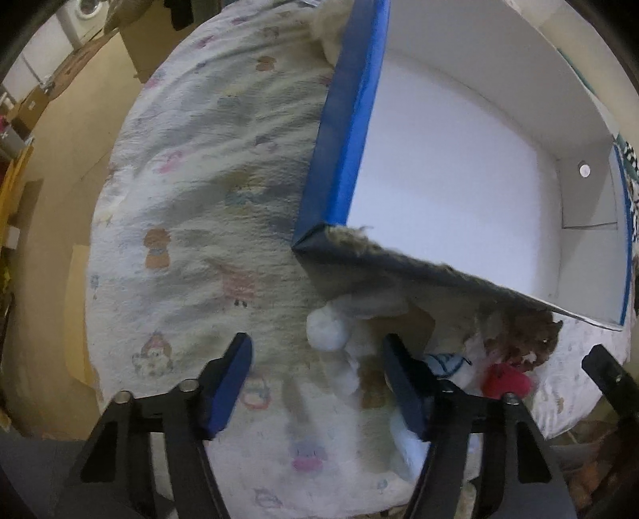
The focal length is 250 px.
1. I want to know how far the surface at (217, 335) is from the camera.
0.141 m
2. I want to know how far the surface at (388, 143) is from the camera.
0.163 m
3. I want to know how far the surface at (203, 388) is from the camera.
0.073 m
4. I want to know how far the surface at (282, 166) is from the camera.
0.157 m
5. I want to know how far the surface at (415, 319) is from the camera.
0.164 m
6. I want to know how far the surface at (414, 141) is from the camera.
0.166 m
